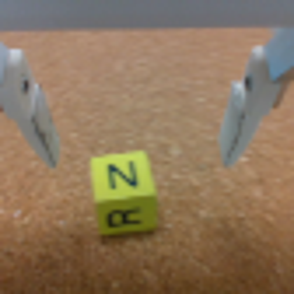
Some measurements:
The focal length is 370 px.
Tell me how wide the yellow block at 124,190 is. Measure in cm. About 3.5 cm
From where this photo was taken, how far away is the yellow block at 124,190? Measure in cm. About 20.6 cm
